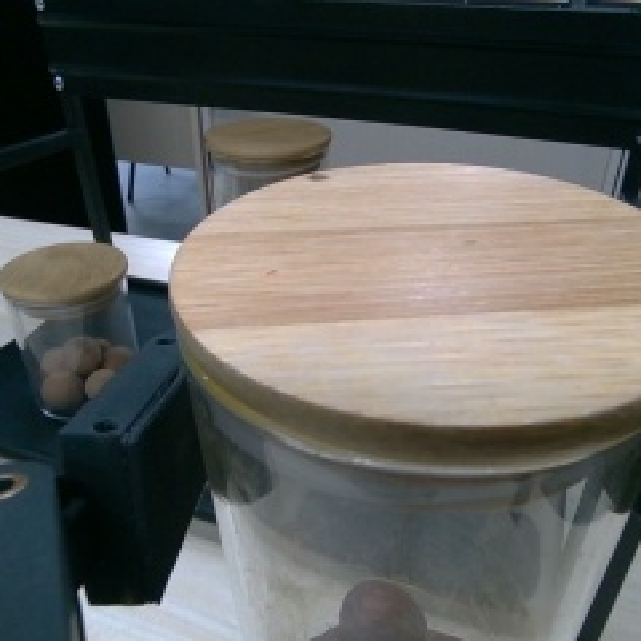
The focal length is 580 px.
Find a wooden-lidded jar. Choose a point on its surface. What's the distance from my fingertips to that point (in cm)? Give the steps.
Where the fingertips would meet: pixel (400, 354), depth ≈ 11.2 cm
Wooden-lidded jar: pixel (62, 284), depth ≈ 31.0 cm
Ahead = object depth - fingertip depth = 31.0 - 11.2 = 19.8 cm
Right of the fingertips ≈ -16.5 cm
Down from the fingertips ≈ -2.6 cm
Distance = √(ahead² + right² + down²) = √(19.8² + (-16.5)² + (-2.6)²) = 25.9 cm
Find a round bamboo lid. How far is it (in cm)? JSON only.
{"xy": [447, 319], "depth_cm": 6.3}
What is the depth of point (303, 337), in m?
0.060
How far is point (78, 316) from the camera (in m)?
0.312
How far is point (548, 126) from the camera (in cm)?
32.6
